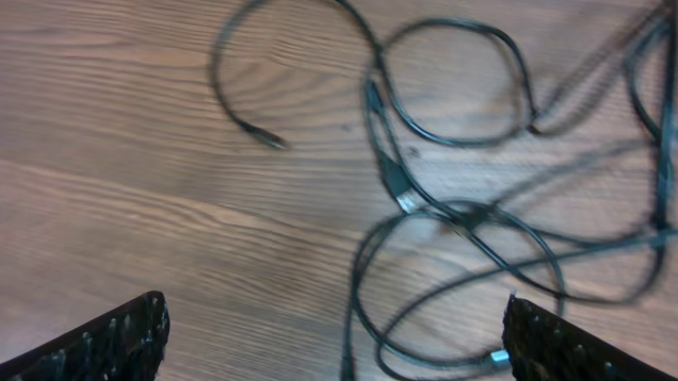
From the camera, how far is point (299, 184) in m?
0.278

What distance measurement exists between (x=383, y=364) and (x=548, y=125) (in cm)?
22.1

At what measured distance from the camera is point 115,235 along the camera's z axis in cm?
29.1

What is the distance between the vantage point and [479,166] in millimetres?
264

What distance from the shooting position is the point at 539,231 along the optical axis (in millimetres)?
256

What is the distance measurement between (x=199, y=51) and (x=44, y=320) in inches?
10.39

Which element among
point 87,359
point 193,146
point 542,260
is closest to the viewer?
point 87,359

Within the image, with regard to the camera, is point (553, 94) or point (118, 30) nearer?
point (553, 94)

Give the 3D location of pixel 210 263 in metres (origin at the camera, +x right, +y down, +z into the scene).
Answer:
(-0.104, 0.059, 0.280)

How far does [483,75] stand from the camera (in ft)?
0.885

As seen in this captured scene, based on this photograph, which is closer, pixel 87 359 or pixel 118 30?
pixel 87 359

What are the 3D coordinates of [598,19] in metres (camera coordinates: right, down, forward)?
(0.201, -0.132, 0.264)

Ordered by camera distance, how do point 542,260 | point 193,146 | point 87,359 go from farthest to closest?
1. point 193,146
2. point 542,260
3. point 87,359

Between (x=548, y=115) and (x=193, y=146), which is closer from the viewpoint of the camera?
(x=548, y=115)

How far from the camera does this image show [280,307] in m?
0.271

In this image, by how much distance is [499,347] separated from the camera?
9.94 inches

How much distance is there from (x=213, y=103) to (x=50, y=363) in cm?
25.9

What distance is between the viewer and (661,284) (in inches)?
9.63

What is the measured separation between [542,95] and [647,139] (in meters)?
0.082

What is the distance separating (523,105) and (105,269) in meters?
0.365

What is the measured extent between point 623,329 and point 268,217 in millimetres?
274

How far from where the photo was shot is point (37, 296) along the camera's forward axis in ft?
0.965

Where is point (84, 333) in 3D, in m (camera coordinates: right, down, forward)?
(-0.052, 0.029, 0.070)
